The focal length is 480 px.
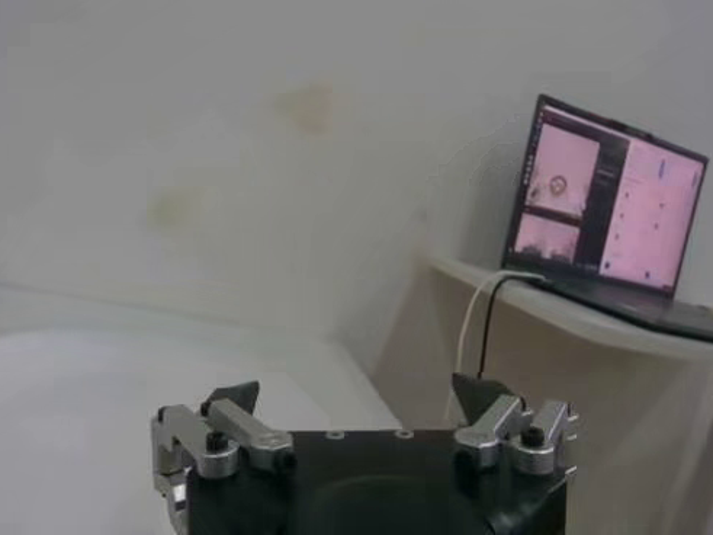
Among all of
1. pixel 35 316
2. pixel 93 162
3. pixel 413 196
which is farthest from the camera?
pixel 413 196

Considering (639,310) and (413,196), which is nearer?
(639,310)

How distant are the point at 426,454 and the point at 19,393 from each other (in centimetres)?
35.7

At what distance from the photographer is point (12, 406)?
34.3 centimetres

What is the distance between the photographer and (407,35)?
707 mm

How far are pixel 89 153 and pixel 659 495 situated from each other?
127.5 centimetres

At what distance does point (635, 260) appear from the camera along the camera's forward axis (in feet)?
2.661

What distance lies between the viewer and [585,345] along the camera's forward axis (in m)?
0.894

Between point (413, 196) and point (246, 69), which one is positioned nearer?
point (246, 69)

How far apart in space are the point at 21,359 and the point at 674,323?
0.620 metres

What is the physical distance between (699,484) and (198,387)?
887mm

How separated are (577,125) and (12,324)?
800 millimetres

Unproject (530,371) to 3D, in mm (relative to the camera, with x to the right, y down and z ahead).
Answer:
(313, 187, 871)

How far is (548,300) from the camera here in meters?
0.541

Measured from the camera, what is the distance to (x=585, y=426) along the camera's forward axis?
940 mm

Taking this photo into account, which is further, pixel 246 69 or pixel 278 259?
pixel 278 259

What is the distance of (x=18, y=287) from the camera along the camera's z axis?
0.604 meters

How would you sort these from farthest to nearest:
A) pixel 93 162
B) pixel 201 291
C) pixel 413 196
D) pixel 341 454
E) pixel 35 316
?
pixel 413 196 > pixel 201 291 > pixel 93 162 > pixel 35 316 > pixel 341 454

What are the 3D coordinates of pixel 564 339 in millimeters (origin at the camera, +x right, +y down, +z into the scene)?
(374, 130, 875)

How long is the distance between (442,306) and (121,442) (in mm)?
575

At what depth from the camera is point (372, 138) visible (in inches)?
28.43

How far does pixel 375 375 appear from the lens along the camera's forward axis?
79.9cm

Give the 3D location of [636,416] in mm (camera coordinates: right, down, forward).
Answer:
(566, 301, 980)
